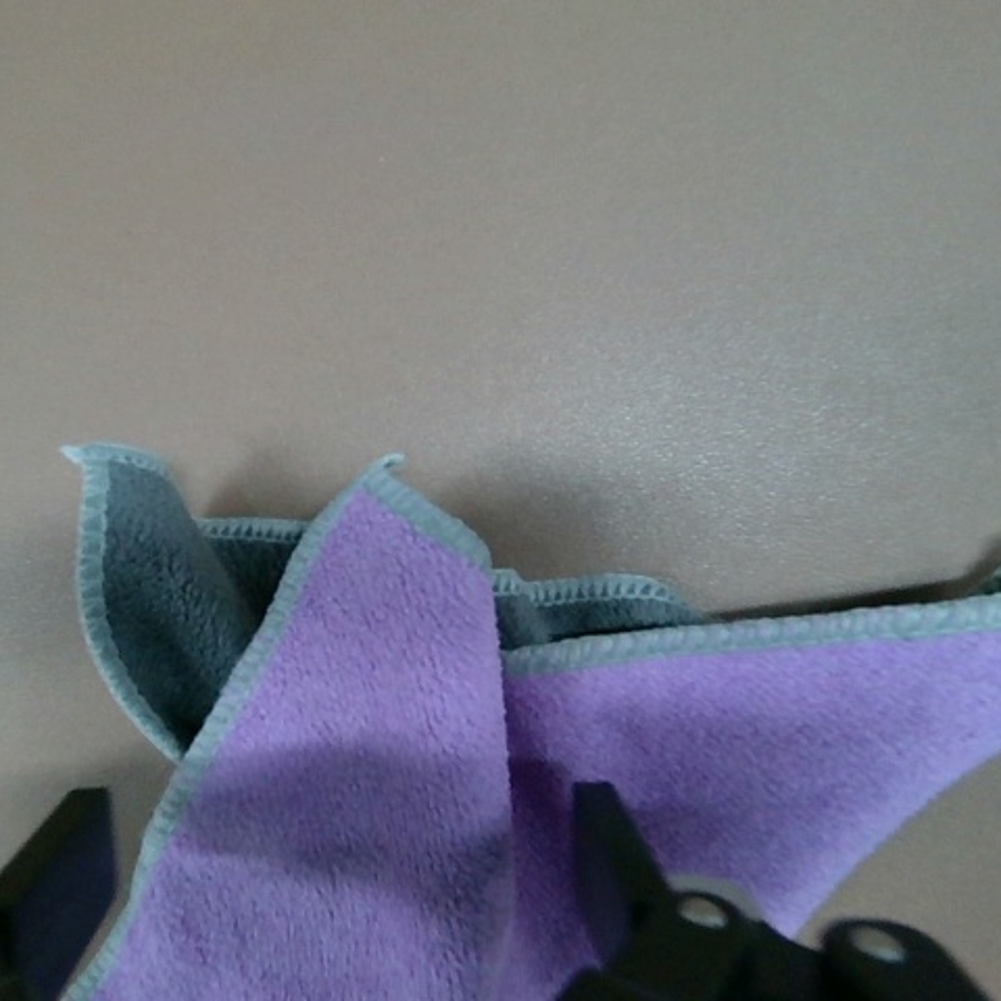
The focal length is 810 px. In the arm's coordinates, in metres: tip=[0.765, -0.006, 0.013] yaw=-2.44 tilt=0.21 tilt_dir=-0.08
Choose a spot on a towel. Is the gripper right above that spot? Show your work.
Towel: pixel (413, 793)
Spot straight below the gripper: (346, 797)
Error right in the picture ≈ 0.015 m
Error up in the picture ≈ 0.006 m
Picture right, in the arm's axes = (cos(yaw), sin(yaw)) = (cos(-2.44), sin(-2.44)) = (-0.764, -0.645)
Picture up, in the arm's axes = (-sin(yaw), cos(yaw)) = (0.645, -0.764)
Move = error right · picture right + error up · picture up = 0.015 · (-0.764, -0.645) + 0.006 · (0.645, -0.764) = (-0.008, -0.014) m
Target = tip + move = (0.765, -0.006) + (-0.008, -0.014) = (0.757, -0.020) m
Length of the move = √((-0.008)² + (-0.014)²) = 0.016 m
Lined up (within 0.02 m)? 0.016 < 0.02, so yes
